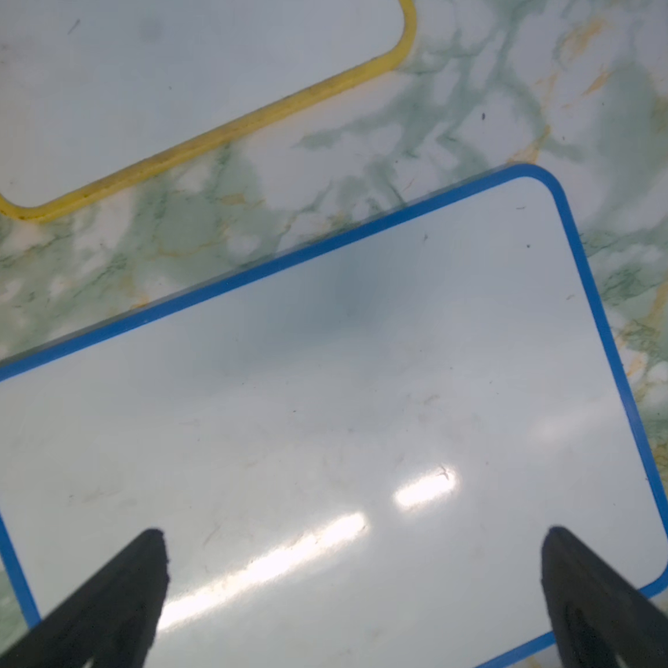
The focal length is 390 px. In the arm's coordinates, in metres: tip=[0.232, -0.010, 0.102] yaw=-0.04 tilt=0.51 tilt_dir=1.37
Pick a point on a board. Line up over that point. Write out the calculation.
Board: pixel (355, 417)
Going straight down, the gripper lands at: (322, 450)
Offset right in the picture ≈ 0.015 m
Offset up in the picture ≈ 0.016 m
Picture right, in the arm's axes = (cos(yaw), sin(yaw)) = (cos(-0.04), sin(-0.04)) = (0.999, -0.040)
Picture up, in the arm's axes = (-sin(yaw), cos(yaw)) = (0.040, 0.999)
Move = offset right × picture right + offset up × picture up = 0.015 × (0.999, -0.040) + 0.016 × (0.040, 0.999) = (0.016, 0.015) m
Target = tip + move = (0.232, -0.010) + (0.016, 0.015) = (0.248, 0.005) m
Distance to move = √(0.016² + 0.015²) = 0.022 m
Lined up before moving (within 0.02 m)? 0.022 ≥ 0.02, so no
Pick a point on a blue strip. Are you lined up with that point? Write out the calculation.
Blue strip: pixel (521, 171)
Going straight down, the gripper lands at: (322, 450)
Offset right in the picture ≈ 0.098 m
Offset up in the picture ≈ 0.131 m
Picture right, in the arm's axes = (cos(yaw), sin(yaw)) = (cos(-0.04), sin(-0.04)) = (0.999, -0.040)
Picture up, in the arm's axes = (-sin(yaw), cos(yaw)) = (0.040, 0.999)
Move = offset right × picture right + offset up × picture up = 0.098 × (0.999, -0.040) + 0.131 × (0.040, 0.999) = (0.103, 0.127) m
Target = tip + move = (0.232, -0.010) + (0.103, 0.127) = (0.335, 0.117) m
Distance to move = √(0.103² + 0.127²) = 0.164 m
Lined up (within 0.02 m)? 0.164 ≥ 0.02, so no
